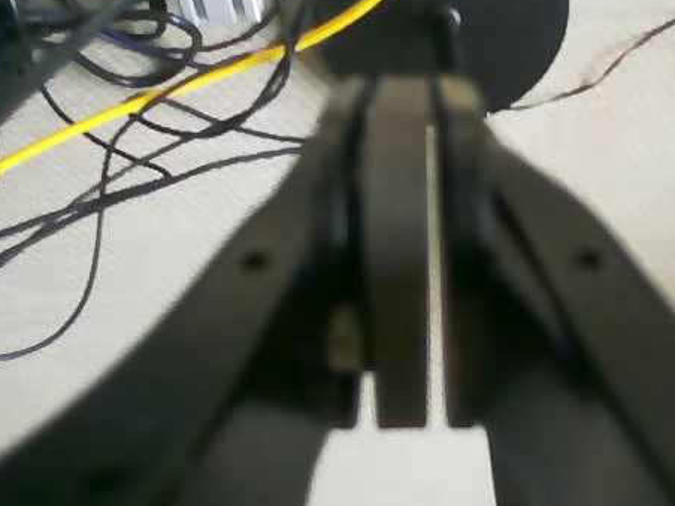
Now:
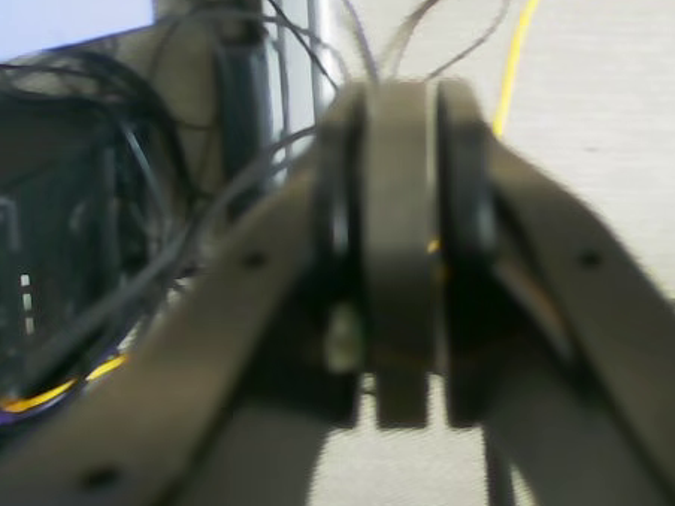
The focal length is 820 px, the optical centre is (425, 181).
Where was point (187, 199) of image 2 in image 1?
out of view
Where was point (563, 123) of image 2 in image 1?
out of view
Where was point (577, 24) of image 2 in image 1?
out of view
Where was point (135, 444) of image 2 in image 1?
on the gripper
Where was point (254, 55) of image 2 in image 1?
out of view
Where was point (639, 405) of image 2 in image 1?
on the gripper
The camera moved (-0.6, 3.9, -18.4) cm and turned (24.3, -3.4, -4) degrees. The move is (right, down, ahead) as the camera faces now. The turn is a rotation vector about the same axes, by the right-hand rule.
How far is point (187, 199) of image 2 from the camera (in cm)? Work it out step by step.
In image 1: out of view, so can't triangulate
Depth ≈ 80.0 cm
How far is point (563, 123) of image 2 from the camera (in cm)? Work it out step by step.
In image 1: out of view, so can't triangulate
Depth ≈ 78.0 cm
